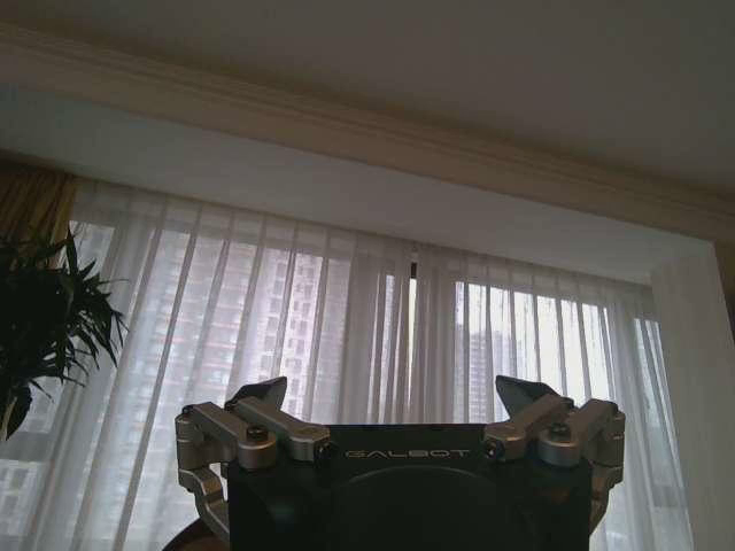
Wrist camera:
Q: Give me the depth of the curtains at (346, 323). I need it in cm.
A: 266.5cm
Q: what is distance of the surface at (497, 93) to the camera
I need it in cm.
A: 186.2cm
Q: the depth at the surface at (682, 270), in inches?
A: 99.0in
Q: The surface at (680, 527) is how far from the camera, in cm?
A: 276.6cm
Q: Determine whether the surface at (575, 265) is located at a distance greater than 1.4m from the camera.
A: yep
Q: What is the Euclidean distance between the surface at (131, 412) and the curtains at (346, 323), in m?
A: 1.201m
